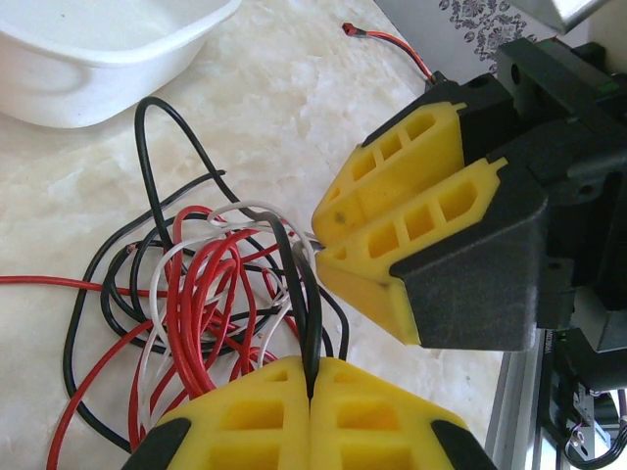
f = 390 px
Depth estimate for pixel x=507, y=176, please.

9cm

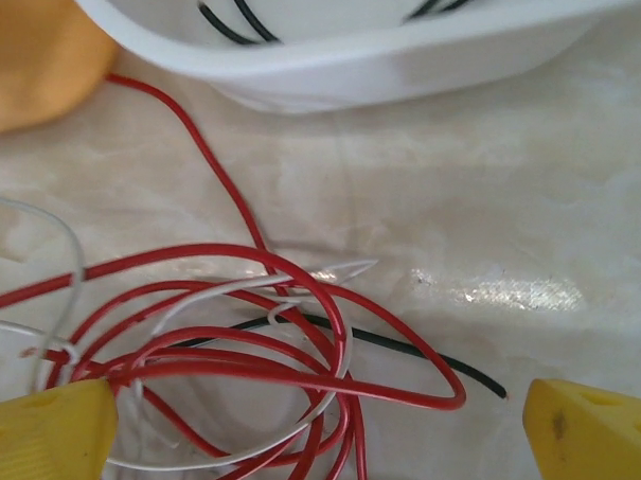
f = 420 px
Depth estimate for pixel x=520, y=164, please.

14cm

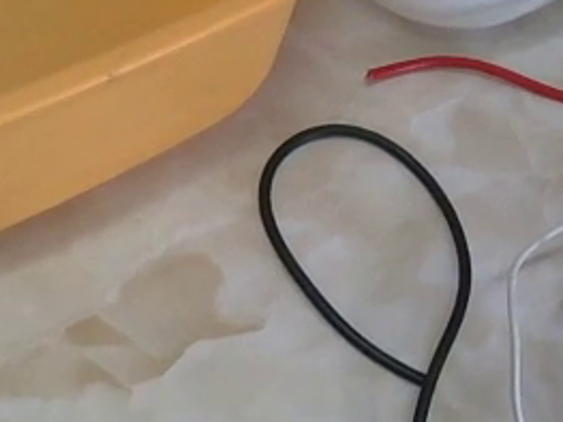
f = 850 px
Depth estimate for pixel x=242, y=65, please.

19cm

